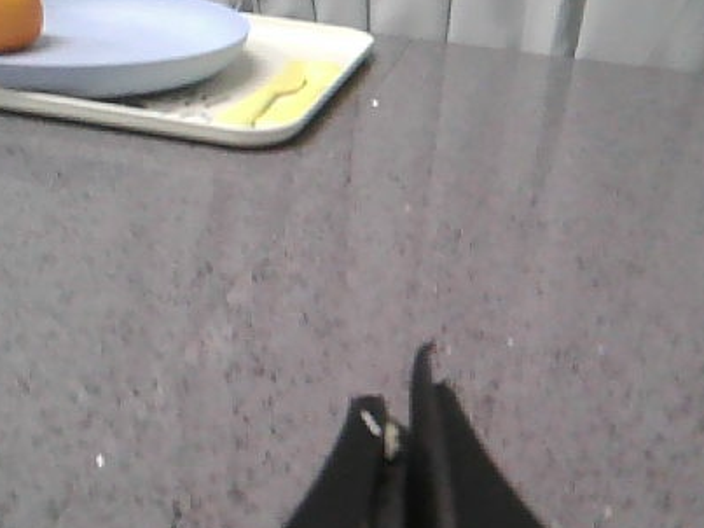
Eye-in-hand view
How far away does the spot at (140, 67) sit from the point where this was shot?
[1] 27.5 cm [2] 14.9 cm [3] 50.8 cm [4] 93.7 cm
[3]

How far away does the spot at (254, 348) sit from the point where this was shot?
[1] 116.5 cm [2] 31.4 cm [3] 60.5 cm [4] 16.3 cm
[2]

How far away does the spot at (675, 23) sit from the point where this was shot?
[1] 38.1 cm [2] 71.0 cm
[2]

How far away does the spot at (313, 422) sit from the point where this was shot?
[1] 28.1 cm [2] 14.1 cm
[1]

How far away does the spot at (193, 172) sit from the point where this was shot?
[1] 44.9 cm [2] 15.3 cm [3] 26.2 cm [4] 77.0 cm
[1]

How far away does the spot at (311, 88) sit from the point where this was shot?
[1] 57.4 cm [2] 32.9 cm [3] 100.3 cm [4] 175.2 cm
[1]

